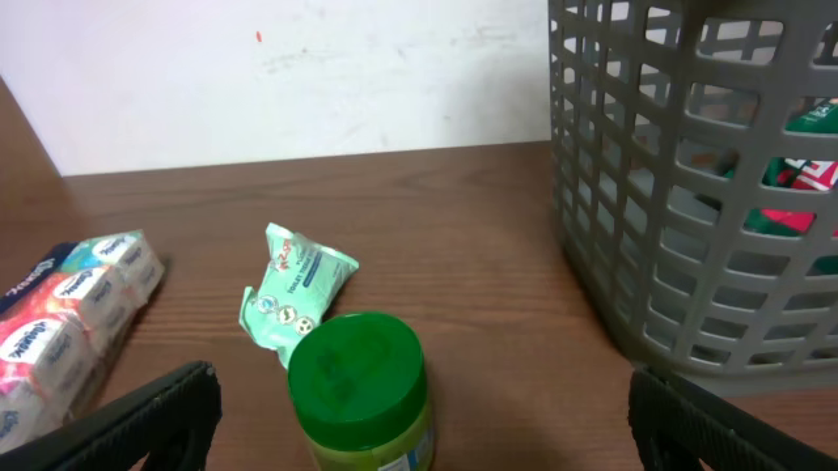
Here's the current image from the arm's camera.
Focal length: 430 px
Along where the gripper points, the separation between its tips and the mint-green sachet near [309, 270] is 9 inches.
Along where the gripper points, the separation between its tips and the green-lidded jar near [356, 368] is 3 inches.
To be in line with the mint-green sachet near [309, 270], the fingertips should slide 3 inches left.
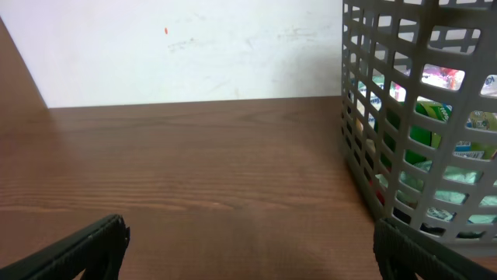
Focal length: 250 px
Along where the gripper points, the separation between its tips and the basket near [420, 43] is 4 inches.
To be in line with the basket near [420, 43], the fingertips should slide 4 inches right.
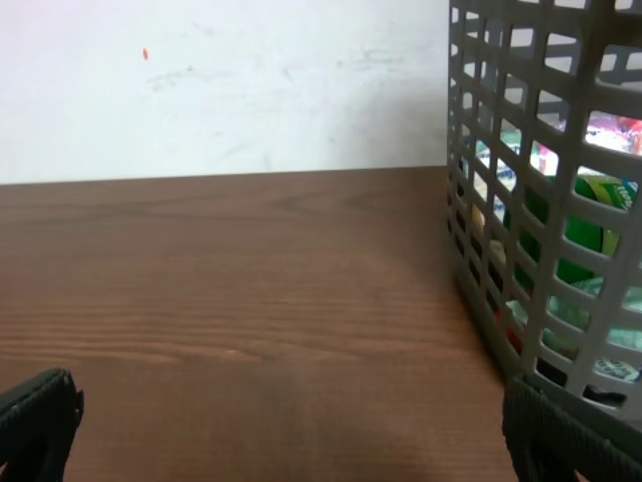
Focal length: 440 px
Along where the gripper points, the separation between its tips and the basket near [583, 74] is 4 inches.
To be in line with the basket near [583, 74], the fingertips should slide 4 inches right.
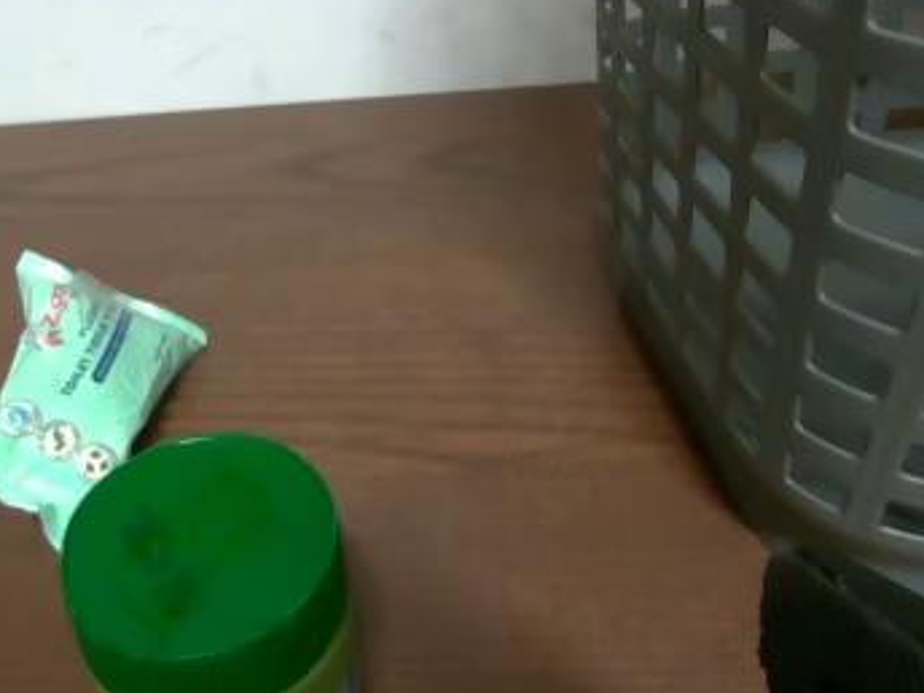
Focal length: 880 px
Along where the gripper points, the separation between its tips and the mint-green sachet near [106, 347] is 9 inches.
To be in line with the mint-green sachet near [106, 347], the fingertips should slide 3 inches left.
